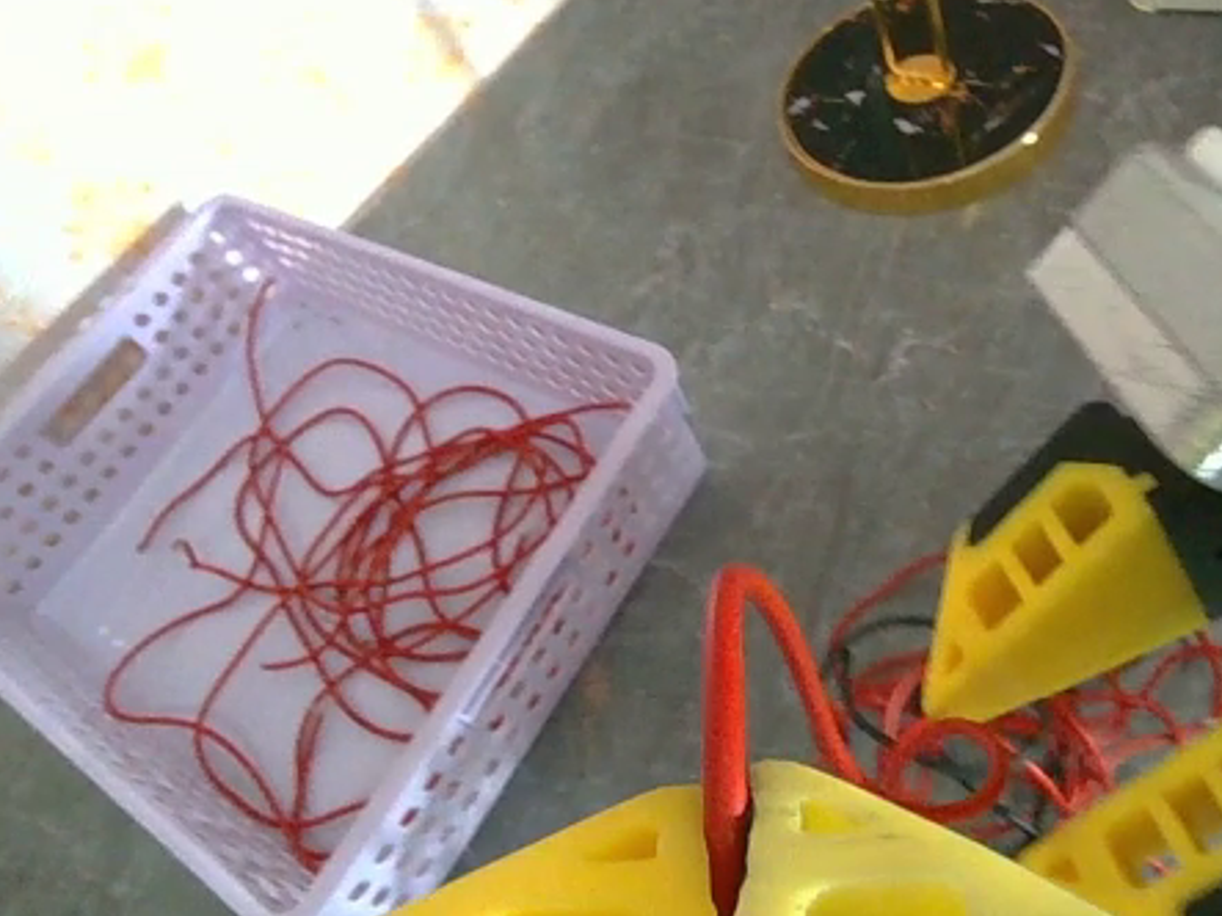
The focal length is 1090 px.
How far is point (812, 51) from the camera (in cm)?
60.9
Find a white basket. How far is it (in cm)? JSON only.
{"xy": [17, 561], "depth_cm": 56.2}
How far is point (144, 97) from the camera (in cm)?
57.7
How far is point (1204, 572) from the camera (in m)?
0.206
